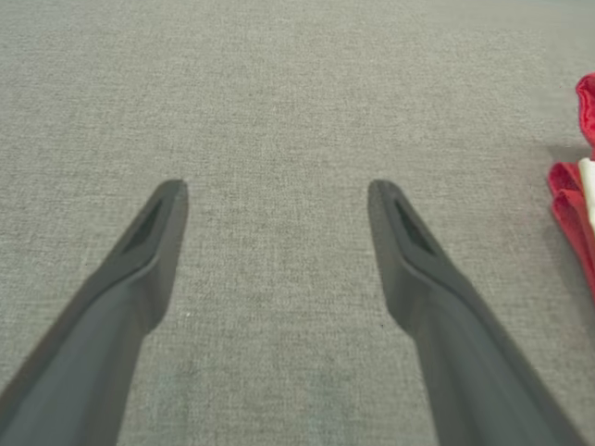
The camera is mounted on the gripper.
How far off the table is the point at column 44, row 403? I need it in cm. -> About 9 cm.
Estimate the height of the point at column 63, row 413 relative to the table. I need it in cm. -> About 9 cm.
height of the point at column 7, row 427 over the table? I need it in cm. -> About 9 cm.
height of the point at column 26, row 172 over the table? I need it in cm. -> About 0 cm.
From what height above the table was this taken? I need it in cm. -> About 15 cm.
